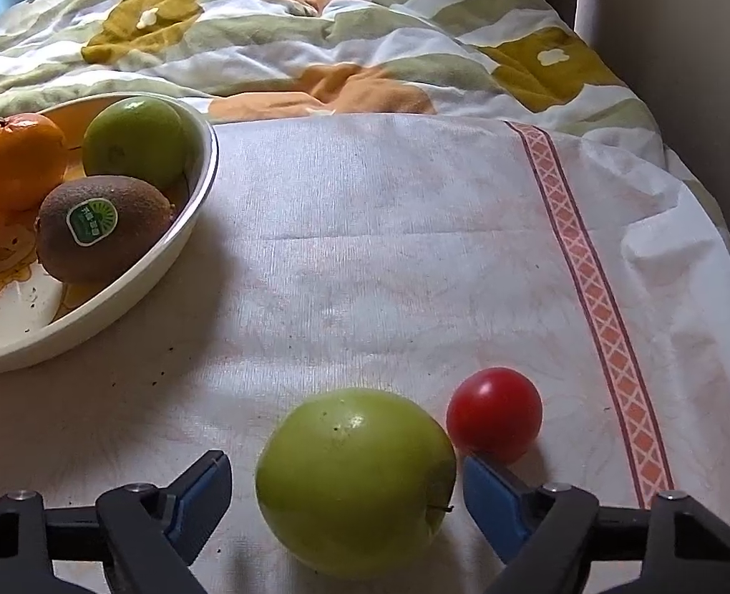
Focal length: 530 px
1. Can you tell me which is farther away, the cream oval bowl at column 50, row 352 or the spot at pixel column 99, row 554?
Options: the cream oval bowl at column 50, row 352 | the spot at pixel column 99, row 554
the cream oval bowl at column 50, row 352
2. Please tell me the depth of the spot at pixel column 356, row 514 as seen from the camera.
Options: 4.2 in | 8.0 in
4.2 in
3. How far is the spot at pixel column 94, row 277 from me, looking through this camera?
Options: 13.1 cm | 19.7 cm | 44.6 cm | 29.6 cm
19.7 cm
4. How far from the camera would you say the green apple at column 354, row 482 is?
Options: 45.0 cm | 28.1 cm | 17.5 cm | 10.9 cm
10.9 cm
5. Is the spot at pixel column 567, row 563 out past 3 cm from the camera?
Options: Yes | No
Yes
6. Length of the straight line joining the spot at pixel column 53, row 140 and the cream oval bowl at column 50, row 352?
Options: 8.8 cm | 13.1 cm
13.1 cm
